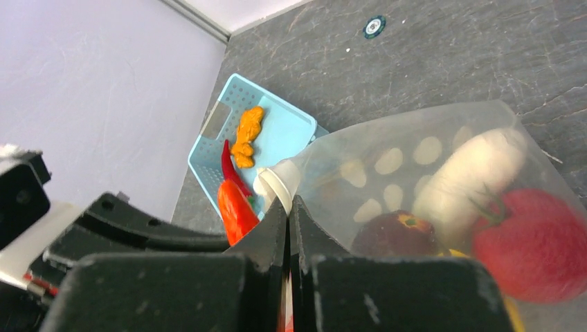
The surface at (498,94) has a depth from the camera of 32.4 centimeters.
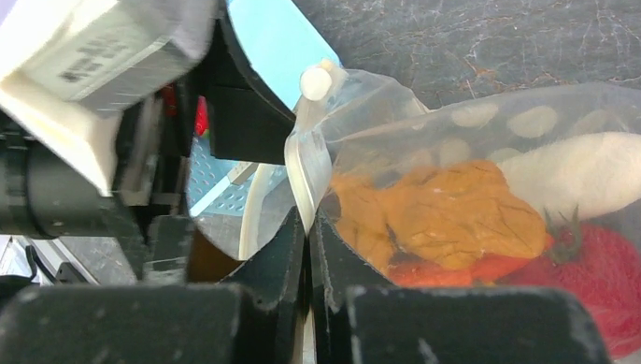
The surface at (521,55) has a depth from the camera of 33.5 centimeters.
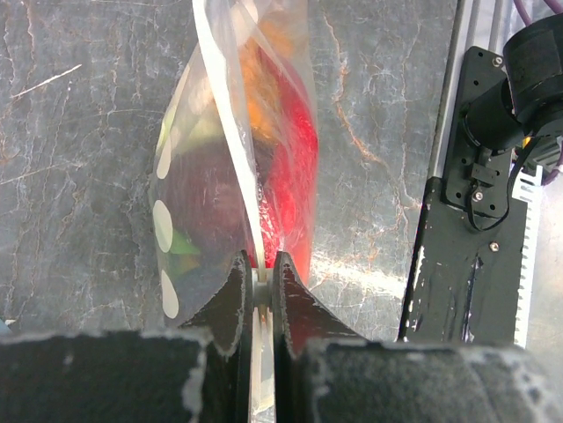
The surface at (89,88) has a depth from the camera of 35.8 centimeters.
